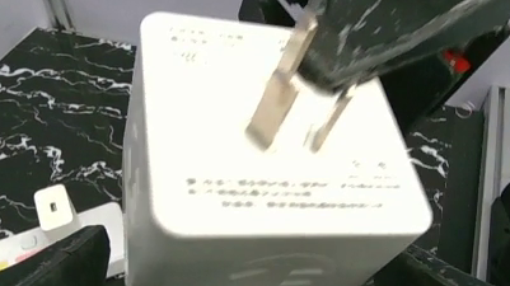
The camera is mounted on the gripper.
[request] Looking at the gripper, is the white plug at (59, 221) off to its left or its right? Reply in plain English.
[reply] Looks like left.
[request] How far is the white plug at (59, 221) from me, looking through this camera? (Unit: centimeters) Reply in plain English.
[reply] I'd estimate 48.2 cm.
